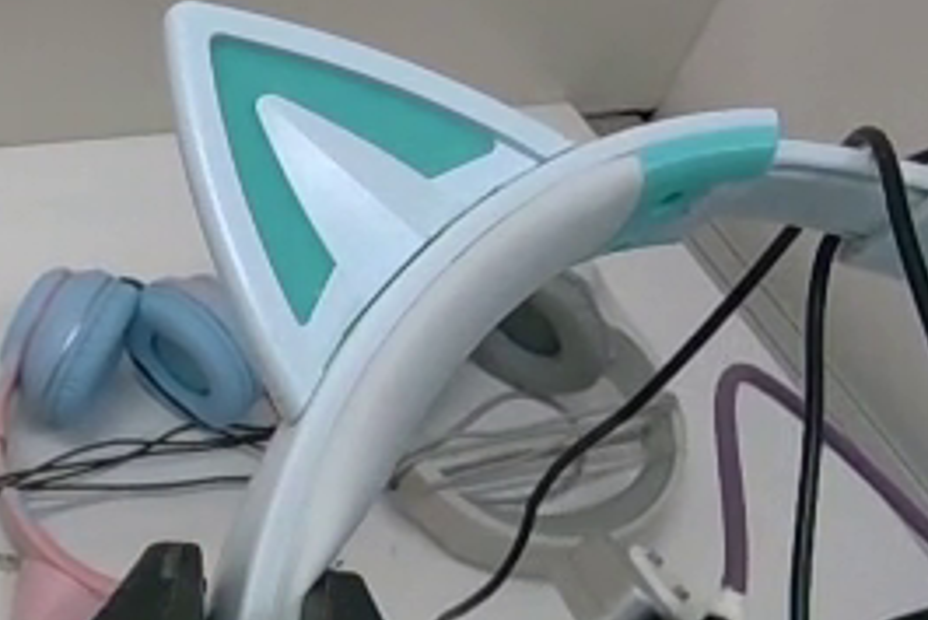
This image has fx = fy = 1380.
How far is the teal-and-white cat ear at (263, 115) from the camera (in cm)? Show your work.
Actual size ≈ 4.0 cm
Edge pixels: (168, 18), (407, 260)
Size in the image = √((407 - 168)² + (260 - 18)²) = 340 px
Distance from the camera = focal length · actual size / size in the image = 1380 · 4.0 / 340 = 16.2 cm
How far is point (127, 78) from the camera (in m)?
0.884
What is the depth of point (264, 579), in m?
0.131
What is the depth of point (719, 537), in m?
0.830
